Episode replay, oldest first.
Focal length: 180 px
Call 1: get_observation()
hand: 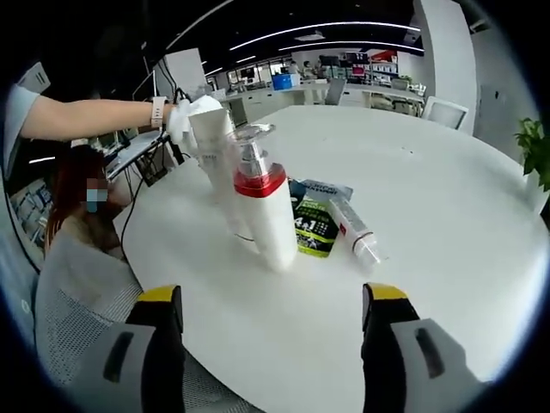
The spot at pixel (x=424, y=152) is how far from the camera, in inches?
14.6 inches

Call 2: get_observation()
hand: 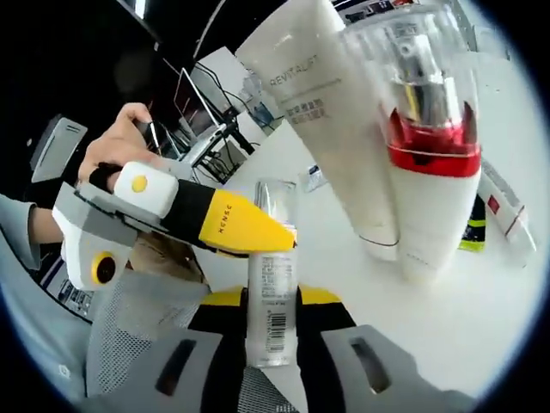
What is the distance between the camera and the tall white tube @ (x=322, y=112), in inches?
2.7 inches

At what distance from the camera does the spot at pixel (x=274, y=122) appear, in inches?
137.3 inches

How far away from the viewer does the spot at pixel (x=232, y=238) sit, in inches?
3.1 inches

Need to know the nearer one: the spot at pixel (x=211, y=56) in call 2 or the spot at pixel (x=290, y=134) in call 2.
the spot at pixel (x=290, y=134) in call 2

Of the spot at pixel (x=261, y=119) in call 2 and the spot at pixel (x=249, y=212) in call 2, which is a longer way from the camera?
the spot at pixel (x=261, y=119) in call 2

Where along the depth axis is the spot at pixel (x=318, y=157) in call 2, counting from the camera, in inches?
3.7 inches

